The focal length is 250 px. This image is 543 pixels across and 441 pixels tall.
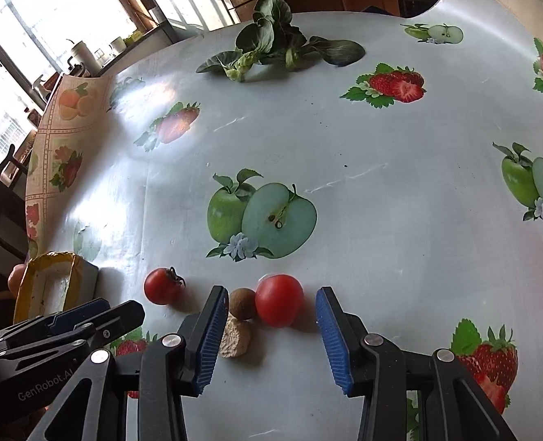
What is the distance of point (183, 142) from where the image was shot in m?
0.258

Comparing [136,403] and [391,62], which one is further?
[391,62]

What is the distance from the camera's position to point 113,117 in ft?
1.111

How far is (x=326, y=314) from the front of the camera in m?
0.102

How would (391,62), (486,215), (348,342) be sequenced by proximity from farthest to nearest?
1. (391,62)
2. (486,215)
3. (348,342)

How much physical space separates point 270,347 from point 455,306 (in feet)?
0.394

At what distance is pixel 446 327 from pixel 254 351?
0.123m

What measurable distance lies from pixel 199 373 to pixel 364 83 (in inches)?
10.79

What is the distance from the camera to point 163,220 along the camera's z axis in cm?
23.0

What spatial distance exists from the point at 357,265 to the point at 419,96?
179 millimetres

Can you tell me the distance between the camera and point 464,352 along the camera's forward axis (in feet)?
0.323

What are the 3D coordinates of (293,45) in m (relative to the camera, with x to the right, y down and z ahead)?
(0.027, -0.213, 0.253)

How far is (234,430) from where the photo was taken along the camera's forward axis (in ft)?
0.401

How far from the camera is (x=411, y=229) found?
0.151 meters

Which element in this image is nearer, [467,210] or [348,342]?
[348,342]

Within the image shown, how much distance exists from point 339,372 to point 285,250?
11.1 cm

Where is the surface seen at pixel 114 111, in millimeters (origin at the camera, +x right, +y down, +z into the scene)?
(-269, -190, 344)

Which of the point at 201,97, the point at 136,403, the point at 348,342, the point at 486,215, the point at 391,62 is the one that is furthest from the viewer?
the point at 201,97

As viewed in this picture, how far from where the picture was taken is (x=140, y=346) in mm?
180

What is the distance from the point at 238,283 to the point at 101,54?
1582 mm

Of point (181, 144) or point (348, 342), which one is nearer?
point (348, 342)

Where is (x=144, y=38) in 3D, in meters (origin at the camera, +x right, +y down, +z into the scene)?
(-0.787, -1.148, 1.123)

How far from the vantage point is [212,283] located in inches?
7.39
